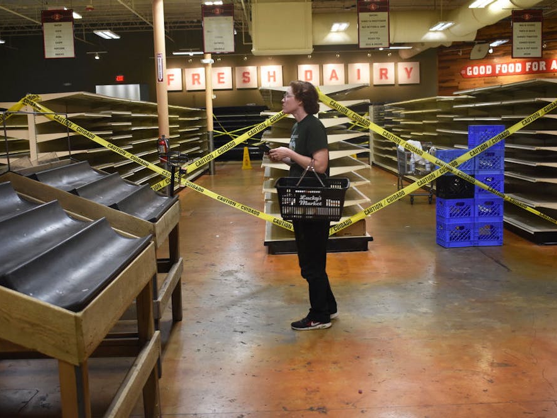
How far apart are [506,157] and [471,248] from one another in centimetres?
179

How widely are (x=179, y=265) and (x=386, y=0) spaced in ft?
32.4

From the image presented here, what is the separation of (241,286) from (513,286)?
227 centimetres

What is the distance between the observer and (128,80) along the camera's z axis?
2208 centimetres

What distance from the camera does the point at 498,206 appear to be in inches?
255

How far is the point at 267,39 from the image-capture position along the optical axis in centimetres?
1374

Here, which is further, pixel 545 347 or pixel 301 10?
pixel 301 10

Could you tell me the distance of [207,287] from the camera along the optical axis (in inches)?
207

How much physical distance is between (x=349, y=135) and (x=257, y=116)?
1487cm

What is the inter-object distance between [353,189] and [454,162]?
115cm

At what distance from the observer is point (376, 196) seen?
36.1 ft

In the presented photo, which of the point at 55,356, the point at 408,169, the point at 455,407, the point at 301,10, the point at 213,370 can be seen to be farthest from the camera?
the point at 301,10

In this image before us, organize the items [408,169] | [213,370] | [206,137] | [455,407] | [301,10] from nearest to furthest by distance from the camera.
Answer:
[455,407], [213,370], [408,169], [301,10], [206,137]

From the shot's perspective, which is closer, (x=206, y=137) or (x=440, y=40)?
(x=440, y=40)

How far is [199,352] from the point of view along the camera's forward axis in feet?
12.3

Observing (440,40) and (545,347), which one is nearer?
(545,347)

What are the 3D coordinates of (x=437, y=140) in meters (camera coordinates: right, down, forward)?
(3.17, -1.36, 12.12)

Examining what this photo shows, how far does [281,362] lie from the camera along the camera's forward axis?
355 cm

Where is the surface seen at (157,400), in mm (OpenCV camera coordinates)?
(-555, 877, 2814)

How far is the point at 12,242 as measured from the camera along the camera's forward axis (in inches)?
84.8

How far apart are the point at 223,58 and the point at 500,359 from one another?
19.7 metres

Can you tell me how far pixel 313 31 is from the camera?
626 inches

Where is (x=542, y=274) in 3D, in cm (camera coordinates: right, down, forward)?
(232, 58, 530)
